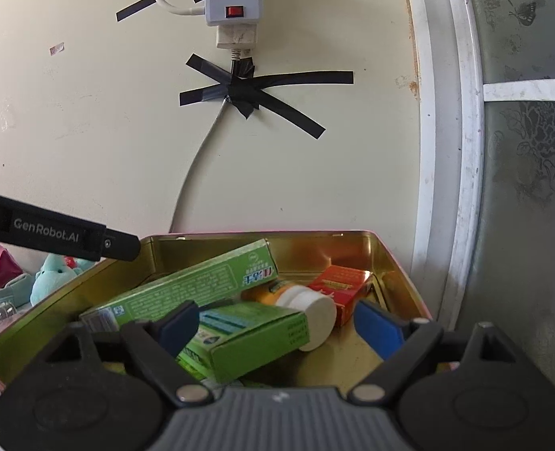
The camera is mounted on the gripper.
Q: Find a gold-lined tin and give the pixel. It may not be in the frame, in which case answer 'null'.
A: column 312, row 246
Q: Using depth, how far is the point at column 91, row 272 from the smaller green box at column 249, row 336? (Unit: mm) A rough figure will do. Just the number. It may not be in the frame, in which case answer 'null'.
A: 208
